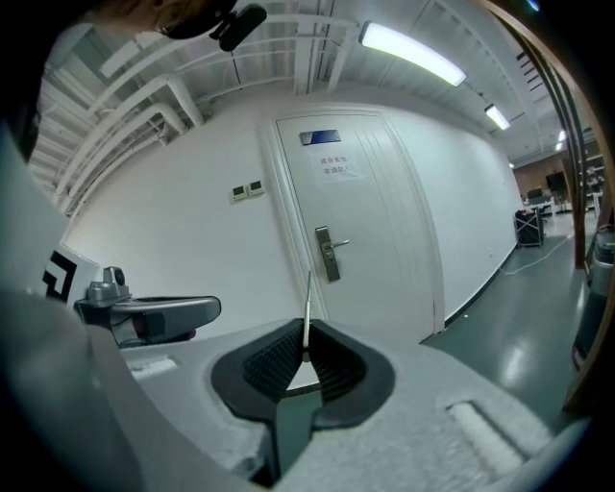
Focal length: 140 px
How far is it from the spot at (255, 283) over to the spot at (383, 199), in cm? approx. 98.5 cm
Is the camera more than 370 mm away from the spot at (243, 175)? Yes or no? yes
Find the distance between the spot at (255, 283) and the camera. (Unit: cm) approx. 79.5 cm
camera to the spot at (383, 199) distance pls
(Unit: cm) approx. 89.9 cm
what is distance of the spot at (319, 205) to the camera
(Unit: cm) approx. 85.7 cm
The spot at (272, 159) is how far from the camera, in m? approx. 0.830 m
